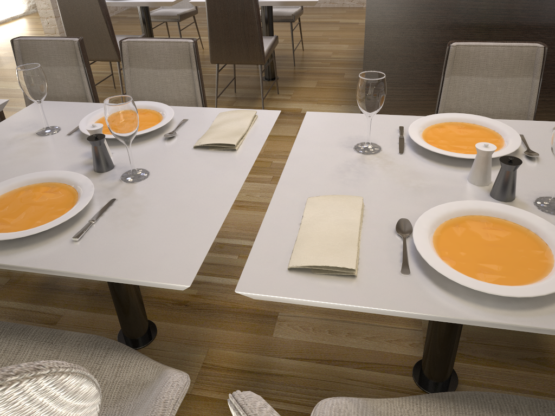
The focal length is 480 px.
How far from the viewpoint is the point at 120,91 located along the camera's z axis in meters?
4.27

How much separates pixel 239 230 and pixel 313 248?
4.63 ft

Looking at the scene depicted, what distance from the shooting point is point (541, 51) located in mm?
1819

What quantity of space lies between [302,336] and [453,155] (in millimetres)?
904

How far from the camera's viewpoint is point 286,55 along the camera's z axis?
5034 millimetres

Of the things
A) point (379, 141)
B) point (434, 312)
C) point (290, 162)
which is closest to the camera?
point (434, 312)

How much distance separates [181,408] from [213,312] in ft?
1.40

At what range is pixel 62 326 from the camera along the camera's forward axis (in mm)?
1909

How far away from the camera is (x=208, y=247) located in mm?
1078

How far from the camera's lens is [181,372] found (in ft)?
3.19

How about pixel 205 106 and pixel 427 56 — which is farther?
pixel 427 56

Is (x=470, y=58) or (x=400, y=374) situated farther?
(x=470, y=58)

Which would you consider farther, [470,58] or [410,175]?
[470,58]

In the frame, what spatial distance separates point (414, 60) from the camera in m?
2.96

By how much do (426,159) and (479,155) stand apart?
0.18 m

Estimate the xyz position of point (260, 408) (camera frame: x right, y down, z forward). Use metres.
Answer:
(-0.01, 0.18, 0.39)

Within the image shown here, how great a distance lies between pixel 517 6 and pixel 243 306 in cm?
224

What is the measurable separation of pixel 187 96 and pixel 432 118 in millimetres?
1147

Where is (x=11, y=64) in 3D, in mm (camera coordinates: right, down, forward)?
(-2861, -1326, 5169)

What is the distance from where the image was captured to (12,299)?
2056mm

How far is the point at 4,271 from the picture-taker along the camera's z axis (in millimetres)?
2218

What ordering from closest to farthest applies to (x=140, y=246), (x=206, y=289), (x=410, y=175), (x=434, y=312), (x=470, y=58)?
(x=434, y=312)
(x=140, y=246)
(x=410, y=175)
(x=470, y=58)
(x=206, y=289)

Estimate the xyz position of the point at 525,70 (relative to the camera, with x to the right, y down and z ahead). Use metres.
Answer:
(0.96, -0.46, 1.87)
